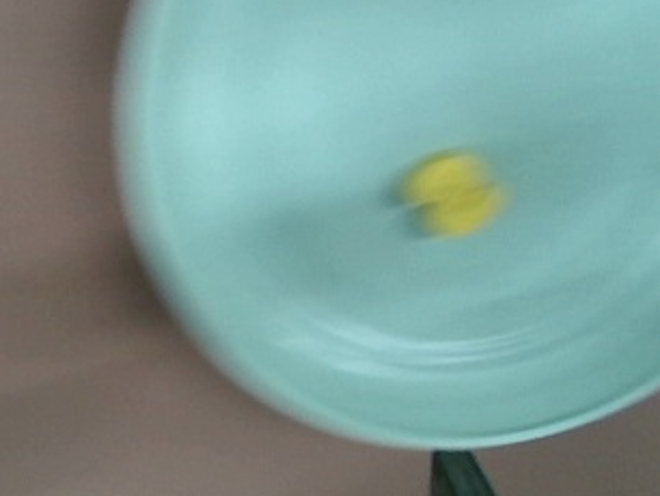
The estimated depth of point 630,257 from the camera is 27 cm.
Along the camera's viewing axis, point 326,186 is 24 cm out.
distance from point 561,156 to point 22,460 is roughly 19 cm
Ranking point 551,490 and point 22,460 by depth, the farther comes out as point 551,490.
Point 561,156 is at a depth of 25 cm.
